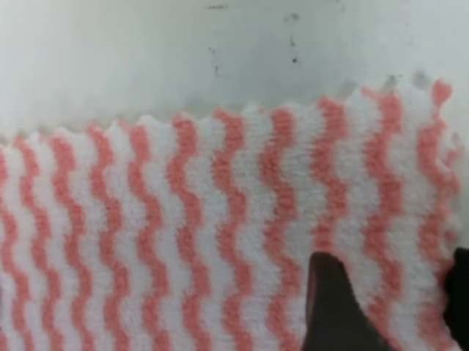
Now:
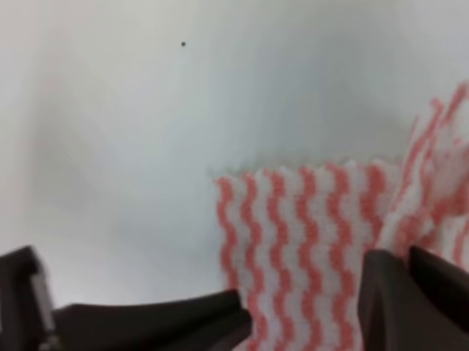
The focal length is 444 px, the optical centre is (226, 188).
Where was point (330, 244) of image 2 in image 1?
[32, 239]
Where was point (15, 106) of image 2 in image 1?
out of view
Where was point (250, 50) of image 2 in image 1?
out of view
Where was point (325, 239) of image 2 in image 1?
[26, 234]
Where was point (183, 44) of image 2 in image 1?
out of view
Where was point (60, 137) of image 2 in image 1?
out of view
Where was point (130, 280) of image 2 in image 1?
out of view
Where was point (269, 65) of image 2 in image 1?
out of view
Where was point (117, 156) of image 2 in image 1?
out of view
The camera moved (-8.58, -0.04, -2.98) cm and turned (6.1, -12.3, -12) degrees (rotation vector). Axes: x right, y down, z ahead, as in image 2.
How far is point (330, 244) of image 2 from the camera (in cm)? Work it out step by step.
In image 1: (32, 239)
Lens distortion: small
Corrected for the turn = (32, 239) rotated by (-6.1, 12.3, 12) degrees = (124, 252)
Shift in x = 124 − 330 = -206 px
Pixels from centre = 124 − 226 = -102 px
Depth = (focal length × move right − pixels from centre × move ahead) / shift = (444 × (-8.58) − (-102) × (-2.98)) / (-206) = (-3809.52 − 303.96) / (-206) = -4113.48 / (-206) = 20.0 cm
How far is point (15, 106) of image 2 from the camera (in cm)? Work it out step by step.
In image 1: out of view, so can't triangulate
Estimated depth ≈ 32.7 cm
